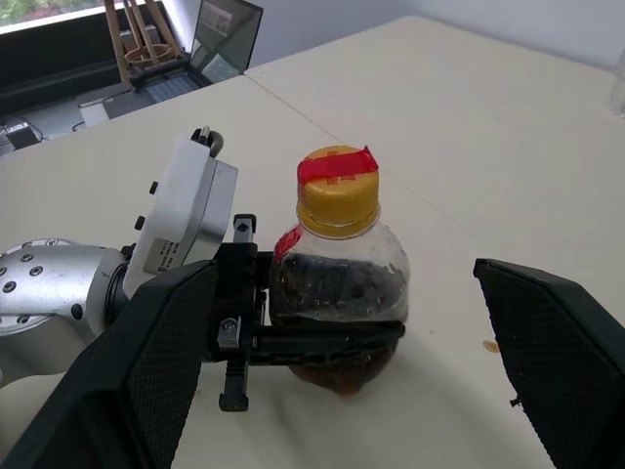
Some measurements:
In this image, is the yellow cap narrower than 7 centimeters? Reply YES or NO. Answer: YES
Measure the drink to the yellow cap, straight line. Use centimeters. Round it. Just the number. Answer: 5
